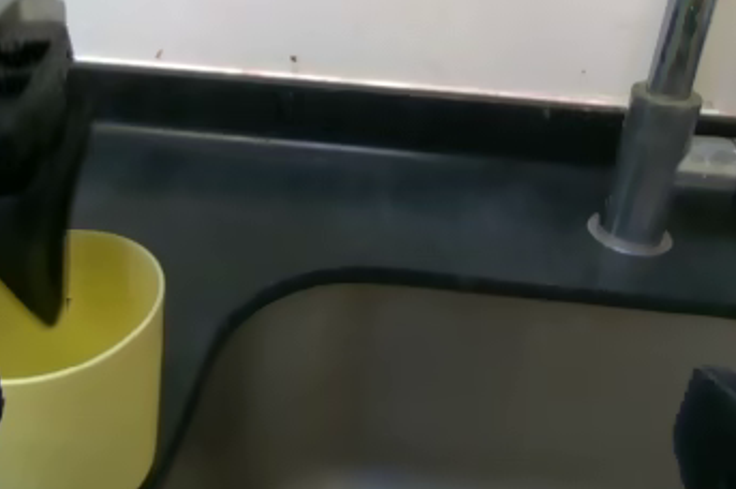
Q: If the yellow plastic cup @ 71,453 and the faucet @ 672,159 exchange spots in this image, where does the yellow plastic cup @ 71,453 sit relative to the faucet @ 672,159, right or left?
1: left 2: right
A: 2
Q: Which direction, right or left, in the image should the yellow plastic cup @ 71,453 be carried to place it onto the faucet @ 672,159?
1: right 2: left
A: 1
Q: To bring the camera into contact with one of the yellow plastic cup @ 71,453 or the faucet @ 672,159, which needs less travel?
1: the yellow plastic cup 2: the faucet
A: 1
